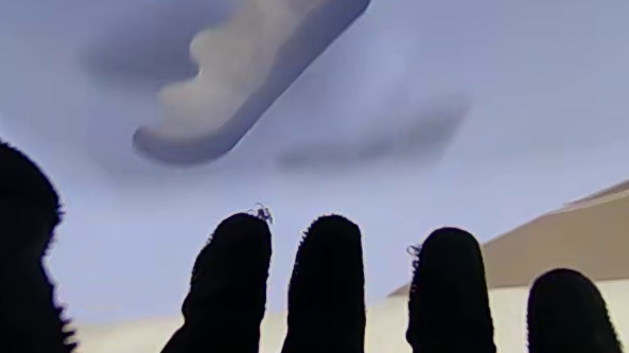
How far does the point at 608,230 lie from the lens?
1.229 feet

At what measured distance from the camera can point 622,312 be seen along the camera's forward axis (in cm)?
49.3

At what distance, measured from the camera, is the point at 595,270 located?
473 millimetres

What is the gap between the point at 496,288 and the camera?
19.76 inches
